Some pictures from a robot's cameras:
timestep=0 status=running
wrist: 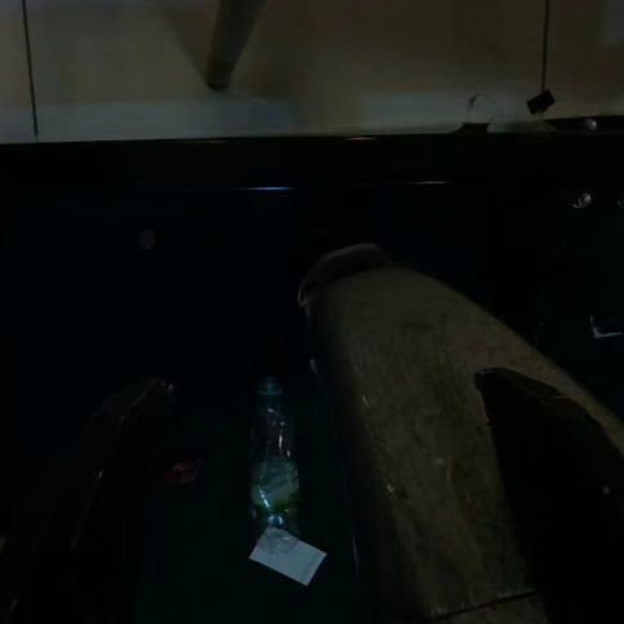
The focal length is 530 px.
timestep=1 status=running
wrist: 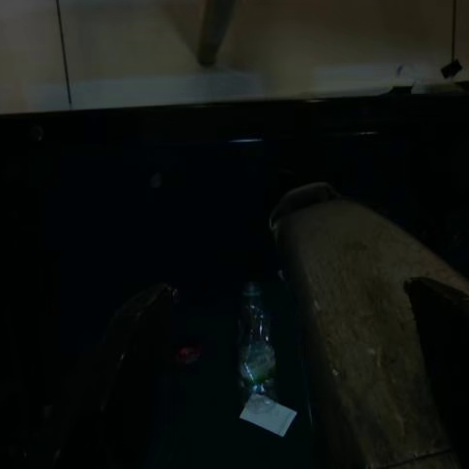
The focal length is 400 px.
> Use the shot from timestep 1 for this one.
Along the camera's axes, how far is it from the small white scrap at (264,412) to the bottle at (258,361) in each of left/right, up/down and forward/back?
Left 0.8cm; up 7.4cm; back 1.4cm
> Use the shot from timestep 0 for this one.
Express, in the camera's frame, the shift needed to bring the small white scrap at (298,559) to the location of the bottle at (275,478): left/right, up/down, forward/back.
Left 2.4cm; up 8.8cm; back 1.4cm
